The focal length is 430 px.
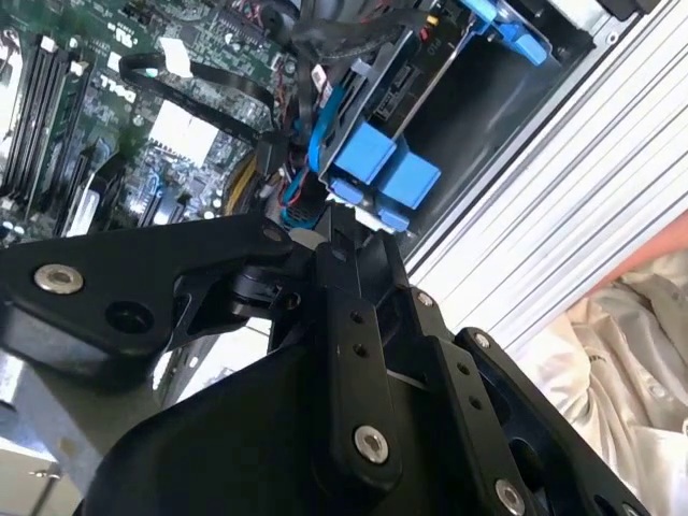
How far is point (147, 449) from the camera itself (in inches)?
2.20

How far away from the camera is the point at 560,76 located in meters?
0.197

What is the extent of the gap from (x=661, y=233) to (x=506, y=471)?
1.903ft

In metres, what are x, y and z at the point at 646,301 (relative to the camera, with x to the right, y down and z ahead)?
(0.542, 0.079, 0.752)

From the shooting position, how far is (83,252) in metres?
0.073

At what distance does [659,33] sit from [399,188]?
0.927 ft

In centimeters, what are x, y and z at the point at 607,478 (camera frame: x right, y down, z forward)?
(5.3, 4.4, 8.4)

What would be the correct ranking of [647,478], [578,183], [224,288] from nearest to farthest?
[224,288] → [578,183] → [647,478]

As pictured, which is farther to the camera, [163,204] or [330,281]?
[163,204]

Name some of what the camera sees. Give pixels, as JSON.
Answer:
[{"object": "blue wire", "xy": [320, 123]}]

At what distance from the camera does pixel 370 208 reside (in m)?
0.238

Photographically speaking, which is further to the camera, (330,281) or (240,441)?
(330,281)

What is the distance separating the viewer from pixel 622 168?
39.5 cm

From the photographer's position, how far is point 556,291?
0.479 meters

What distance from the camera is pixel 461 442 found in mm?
73

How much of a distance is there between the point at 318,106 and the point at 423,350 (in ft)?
0.677

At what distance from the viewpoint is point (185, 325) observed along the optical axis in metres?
0.091

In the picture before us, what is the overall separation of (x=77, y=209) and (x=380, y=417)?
0.305 meters
